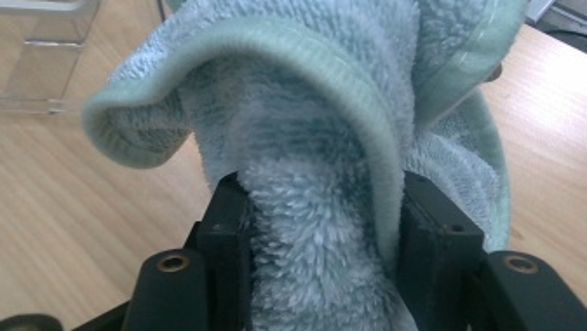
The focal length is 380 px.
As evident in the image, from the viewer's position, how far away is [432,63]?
95 mm

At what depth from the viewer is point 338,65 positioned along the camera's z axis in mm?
73

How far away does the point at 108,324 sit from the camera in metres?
0.063

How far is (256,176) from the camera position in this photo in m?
0.087

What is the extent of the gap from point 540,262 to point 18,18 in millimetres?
413

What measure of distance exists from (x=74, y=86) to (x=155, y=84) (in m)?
0.251

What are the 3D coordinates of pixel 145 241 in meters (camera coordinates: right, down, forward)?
(-0.092, 0.047, 0.233)

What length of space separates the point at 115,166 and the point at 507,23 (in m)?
0.245

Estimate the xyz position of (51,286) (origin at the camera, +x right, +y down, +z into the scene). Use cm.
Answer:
(-14.1, 7.1, 21.5)

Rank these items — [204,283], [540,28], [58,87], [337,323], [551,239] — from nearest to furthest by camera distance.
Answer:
[204,283] → [337,323] → [551,239] → [58,87] → [540,28]

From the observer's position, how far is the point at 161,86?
0.089 meters

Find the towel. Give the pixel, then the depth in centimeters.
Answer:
(330,126), 8.3 centimeters

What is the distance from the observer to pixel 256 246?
0.086m

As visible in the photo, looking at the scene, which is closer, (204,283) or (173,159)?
(204,283)

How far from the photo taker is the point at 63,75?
0.298 m

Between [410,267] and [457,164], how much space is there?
5.5 centimetres

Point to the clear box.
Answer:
[32, 47]

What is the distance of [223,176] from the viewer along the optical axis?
9.7 cm

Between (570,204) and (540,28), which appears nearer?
(570,204)
